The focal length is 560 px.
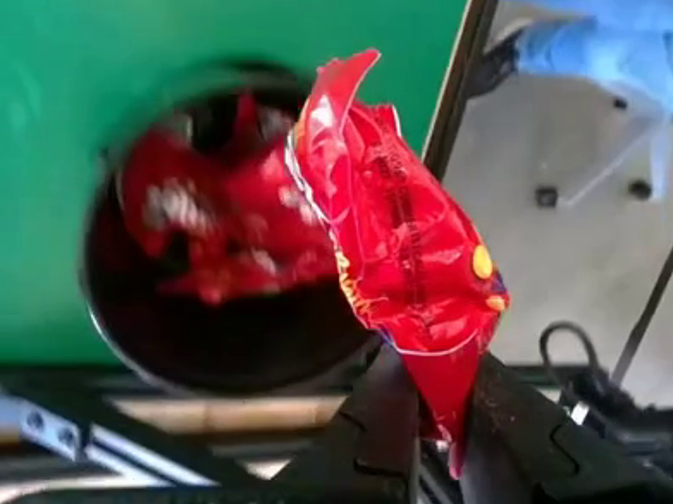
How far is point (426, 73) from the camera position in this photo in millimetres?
367

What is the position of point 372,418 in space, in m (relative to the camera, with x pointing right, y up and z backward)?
(0.005, -0.022, -0.073)

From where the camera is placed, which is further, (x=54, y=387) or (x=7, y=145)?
(x=54, y=387)

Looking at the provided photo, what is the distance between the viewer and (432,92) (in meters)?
0.373

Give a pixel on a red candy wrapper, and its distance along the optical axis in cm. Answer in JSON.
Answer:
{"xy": [398, 231], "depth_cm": 8.9}

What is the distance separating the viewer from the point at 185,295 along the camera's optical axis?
305mm

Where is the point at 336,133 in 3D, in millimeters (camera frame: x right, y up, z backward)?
(0, 19, -90)

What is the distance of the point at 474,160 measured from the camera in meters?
1.399

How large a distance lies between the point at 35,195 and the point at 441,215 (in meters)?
0.278

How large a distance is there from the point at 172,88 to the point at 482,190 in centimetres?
122.7

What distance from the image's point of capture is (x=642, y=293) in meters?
1.916

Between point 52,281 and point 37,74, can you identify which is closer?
point 37,74

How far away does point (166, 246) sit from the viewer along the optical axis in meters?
0.311

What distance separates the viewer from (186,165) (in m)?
0.304

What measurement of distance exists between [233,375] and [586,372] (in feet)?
1.295

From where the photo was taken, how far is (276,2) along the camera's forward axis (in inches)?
12.45

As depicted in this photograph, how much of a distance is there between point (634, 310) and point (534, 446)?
216.1cm
